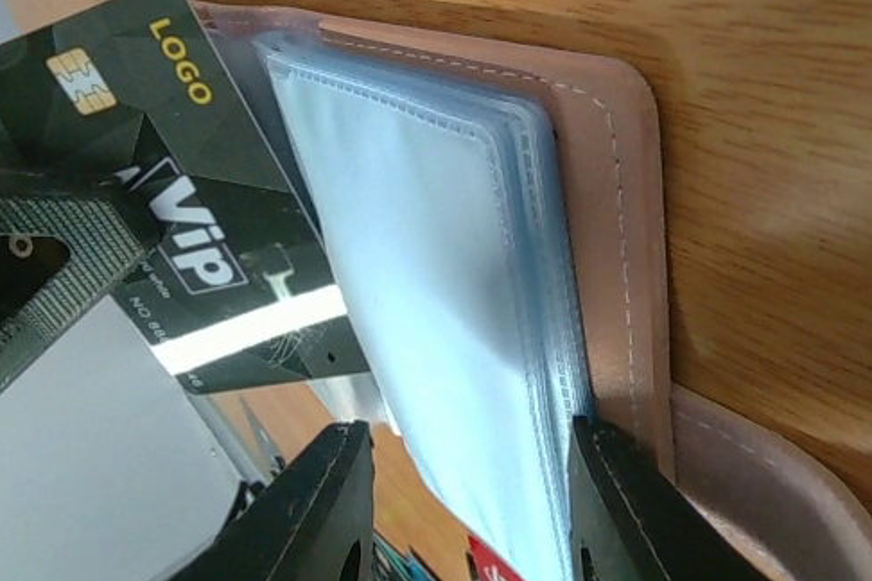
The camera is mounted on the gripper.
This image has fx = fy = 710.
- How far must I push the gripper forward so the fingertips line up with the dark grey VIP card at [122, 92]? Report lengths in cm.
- 4.9 cm
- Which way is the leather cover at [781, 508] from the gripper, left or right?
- right
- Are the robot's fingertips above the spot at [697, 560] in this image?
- yes
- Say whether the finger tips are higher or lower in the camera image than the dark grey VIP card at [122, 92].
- lower
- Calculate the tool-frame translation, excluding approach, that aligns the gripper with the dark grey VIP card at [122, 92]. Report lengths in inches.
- 2.4 in to the left, 1.4 in up
